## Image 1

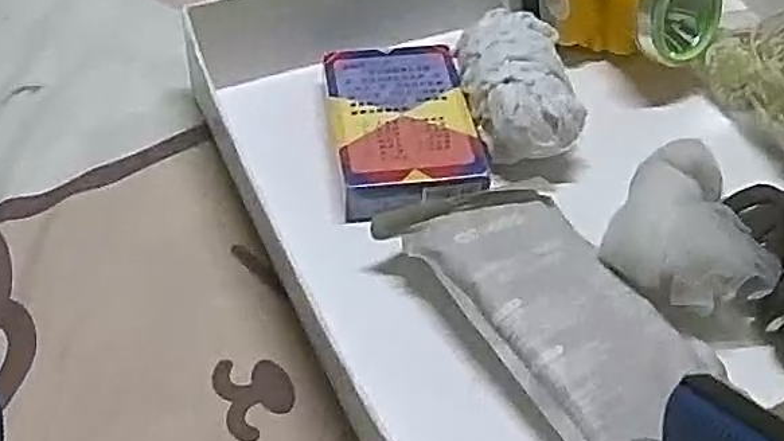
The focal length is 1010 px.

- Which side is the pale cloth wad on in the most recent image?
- right
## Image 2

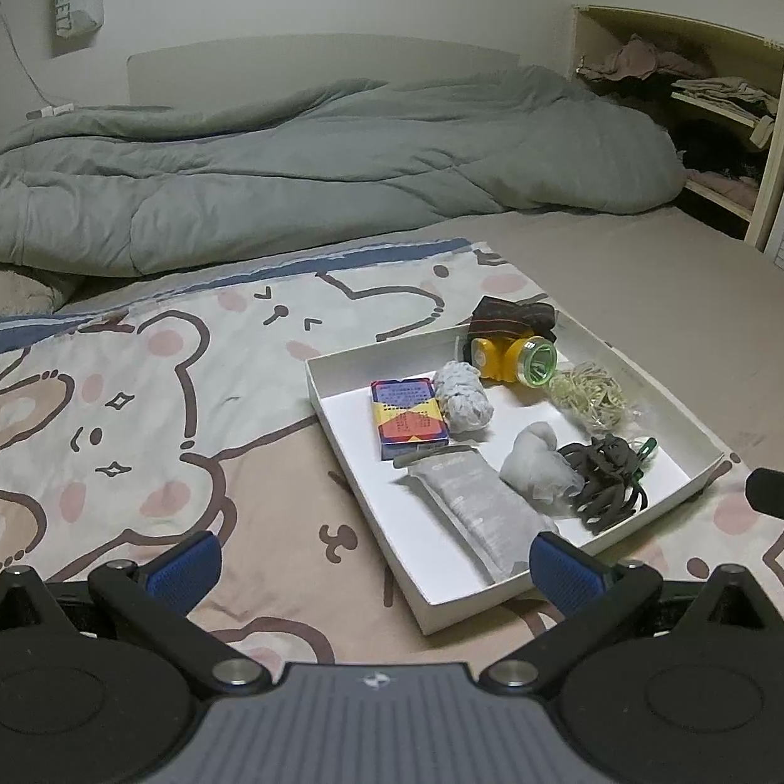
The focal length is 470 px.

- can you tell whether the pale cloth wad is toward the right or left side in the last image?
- right
